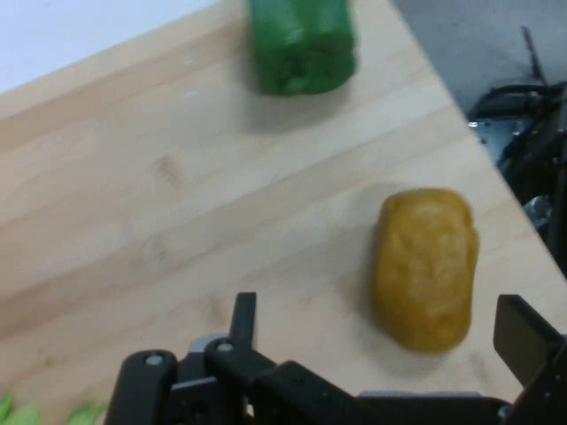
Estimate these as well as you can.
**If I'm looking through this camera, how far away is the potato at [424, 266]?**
28.1 cm

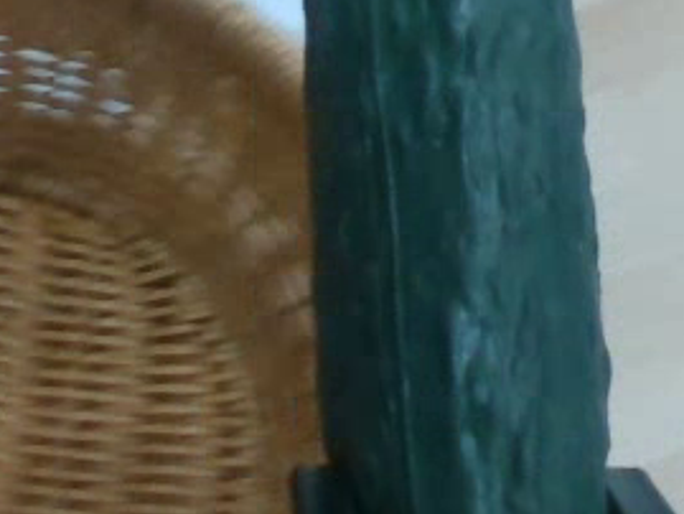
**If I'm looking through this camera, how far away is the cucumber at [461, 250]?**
15.8 cm

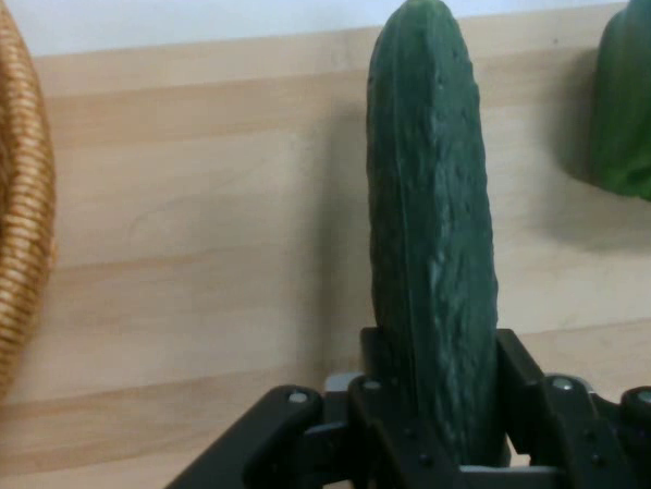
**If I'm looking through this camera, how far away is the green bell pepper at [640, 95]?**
22.8 cm

